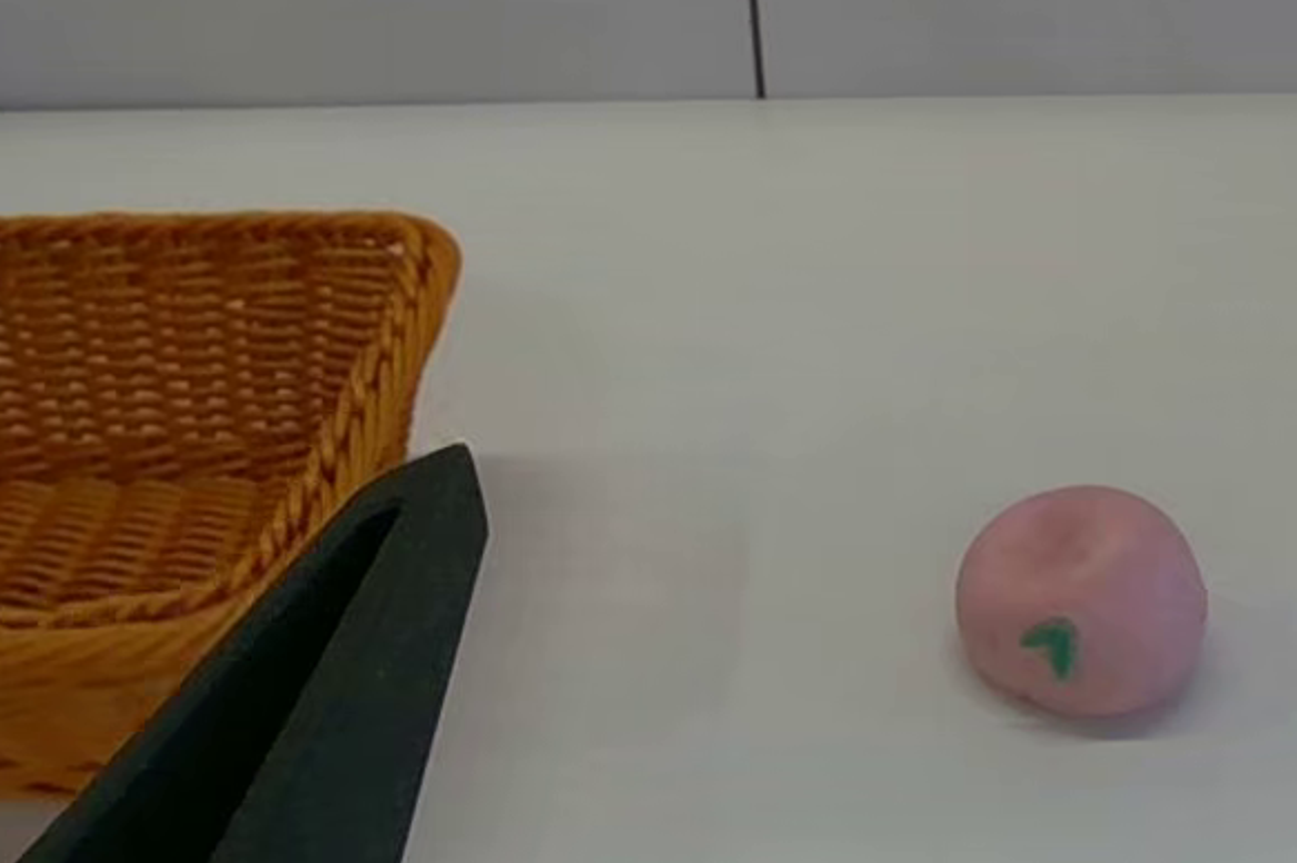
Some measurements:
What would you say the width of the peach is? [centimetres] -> 6.3 cm
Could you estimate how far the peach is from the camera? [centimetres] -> 34.7 cm
